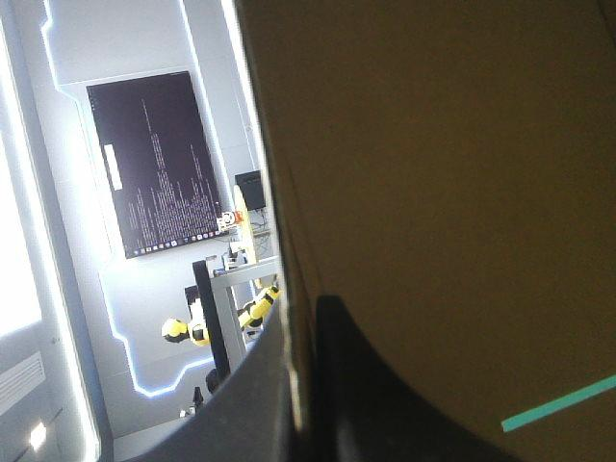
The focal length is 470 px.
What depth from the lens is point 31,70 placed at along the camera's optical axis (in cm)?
318.0

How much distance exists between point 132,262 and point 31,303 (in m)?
0.654

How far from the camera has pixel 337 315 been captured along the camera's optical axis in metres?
0.104

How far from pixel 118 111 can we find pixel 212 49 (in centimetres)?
77.6

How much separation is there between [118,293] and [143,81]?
57.68 inches

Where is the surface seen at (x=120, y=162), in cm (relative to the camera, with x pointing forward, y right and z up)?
(326.0, -124.6, 30.0)

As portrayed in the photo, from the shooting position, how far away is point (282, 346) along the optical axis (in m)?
0.091

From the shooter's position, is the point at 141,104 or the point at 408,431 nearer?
the point at 408,431

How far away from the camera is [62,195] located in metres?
3.218

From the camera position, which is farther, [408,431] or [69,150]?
[69,150]

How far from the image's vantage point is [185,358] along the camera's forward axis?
334.6 cm

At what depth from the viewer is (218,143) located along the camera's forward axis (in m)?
3.386

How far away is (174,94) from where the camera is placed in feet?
10.914

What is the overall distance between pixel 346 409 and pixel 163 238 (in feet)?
11.093

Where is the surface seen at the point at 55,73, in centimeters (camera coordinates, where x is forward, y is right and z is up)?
(320.6, -165.5, 88.5)

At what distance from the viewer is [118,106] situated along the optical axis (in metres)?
3.258

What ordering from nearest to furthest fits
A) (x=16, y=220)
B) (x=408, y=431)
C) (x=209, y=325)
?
(x=408, y=431)
(x=209, y=325)
(x=16, y=220)
